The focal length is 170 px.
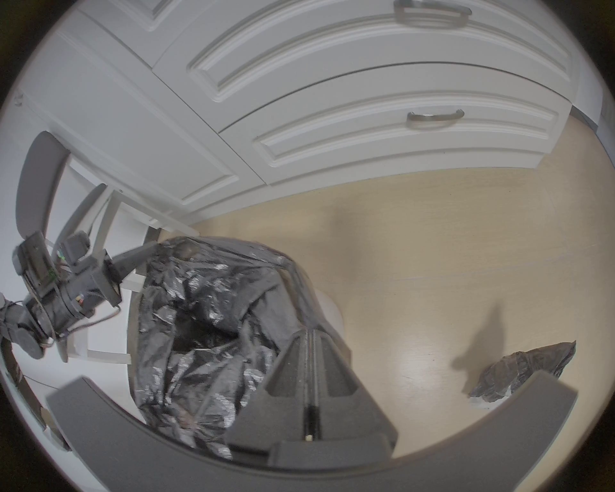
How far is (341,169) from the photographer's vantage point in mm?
369

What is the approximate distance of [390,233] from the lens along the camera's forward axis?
33.5cm

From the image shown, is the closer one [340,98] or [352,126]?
[340,98]

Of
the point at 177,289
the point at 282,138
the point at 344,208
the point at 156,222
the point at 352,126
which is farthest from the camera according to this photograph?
the point at 156,222

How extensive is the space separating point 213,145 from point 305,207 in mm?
273

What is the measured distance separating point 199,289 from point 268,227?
0.325 meters

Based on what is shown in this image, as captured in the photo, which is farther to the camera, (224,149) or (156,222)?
(156,222)

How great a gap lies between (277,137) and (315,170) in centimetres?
12.5

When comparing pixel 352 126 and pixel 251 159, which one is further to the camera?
pixel 251 159

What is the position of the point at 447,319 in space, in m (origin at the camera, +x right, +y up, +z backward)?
(0.259, -0.135, -0.234)

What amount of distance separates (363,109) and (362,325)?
1.281 feet

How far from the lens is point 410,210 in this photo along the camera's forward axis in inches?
13.04

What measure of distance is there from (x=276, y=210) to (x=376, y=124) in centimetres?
34.2

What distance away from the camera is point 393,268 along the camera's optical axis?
0.310m

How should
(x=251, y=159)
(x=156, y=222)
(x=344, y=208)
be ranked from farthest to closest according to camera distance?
(x=156, y=222) > (x=344, y=208) > (x=251, y=159)

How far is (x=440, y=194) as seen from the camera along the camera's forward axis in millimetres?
311

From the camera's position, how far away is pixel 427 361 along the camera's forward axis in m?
0.223

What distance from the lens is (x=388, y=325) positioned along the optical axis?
0.910 ft

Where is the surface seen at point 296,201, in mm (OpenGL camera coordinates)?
(-32, 130, -469)

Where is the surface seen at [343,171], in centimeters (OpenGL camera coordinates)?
(8.7, 18.1, -37.5)

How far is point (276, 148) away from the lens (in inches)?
12.31

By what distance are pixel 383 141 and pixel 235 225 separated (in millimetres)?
497

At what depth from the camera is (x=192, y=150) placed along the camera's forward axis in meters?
0.297
